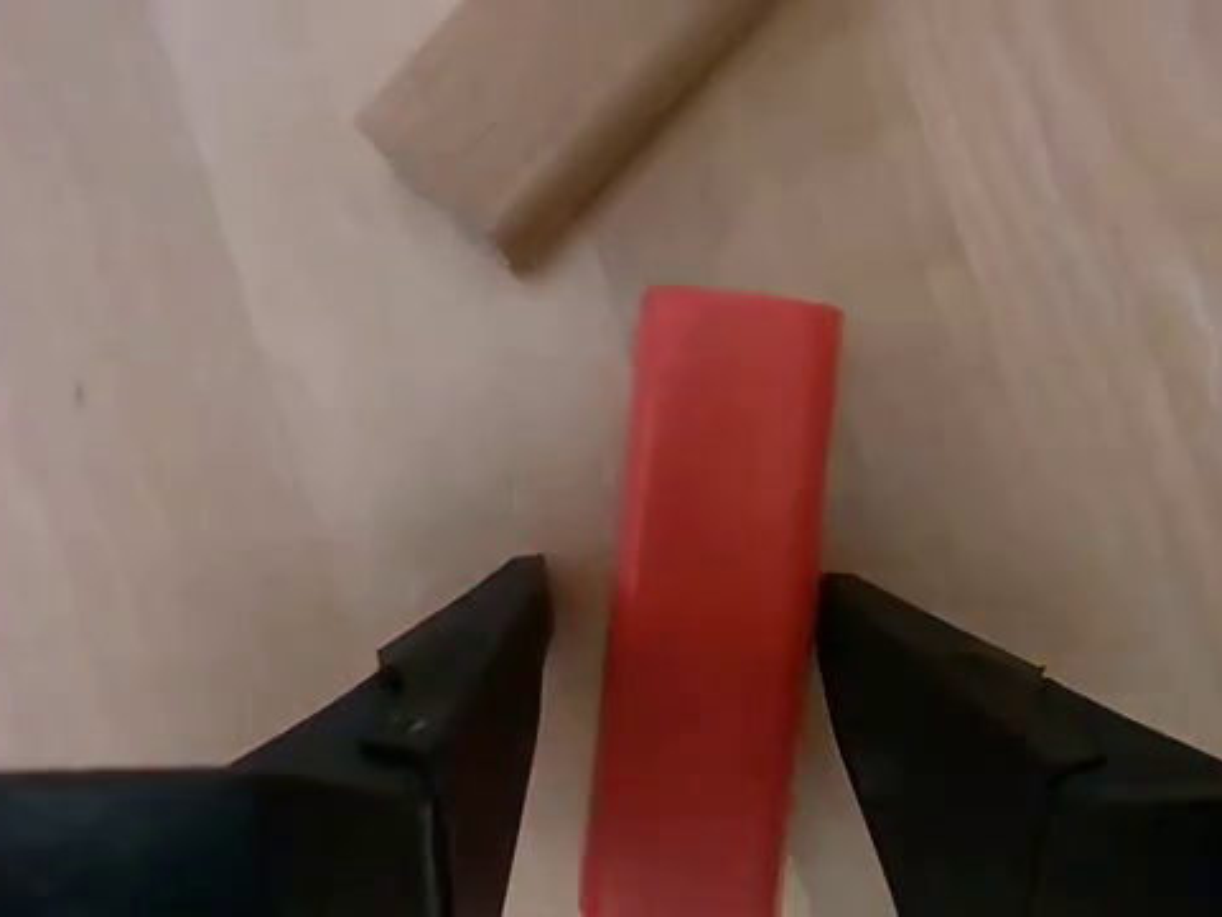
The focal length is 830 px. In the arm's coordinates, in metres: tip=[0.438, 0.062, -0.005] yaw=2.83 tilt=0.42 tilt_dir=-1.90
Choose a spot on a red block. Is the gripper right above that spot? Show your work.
Red block: pixel (734, 347)
Spot straight below the gripper: (701, 611)
Offset right in the image ~ 0.003 m
Offset up in the image ~ 0.031 m
Image right, in the arm's axes = (cos(yaw), sin(yaw)) = (cos(2.83), sin(2.83)) = (-0.952, 0.307)
Image up, in the arm's axes = (-sin(yaw), cos(yaw)) = (-0.307, -0.952)
Move = offset right * image right + offset up * image up = 0.003 * (-0.952, 0.307) + 0.031 * (-0.307, -0.952) = (-0.012, -0.029) m
New position = tip + move = (0.438, 0.062) + (-0.012, -0.029) = (0.426, 0.033) m
Length of the move = sqrt((-0.012)**2 + (-0.029)**2) = 0.031 m
Lined up (within 0.02 m)? 0.031 >= 0.02, so no
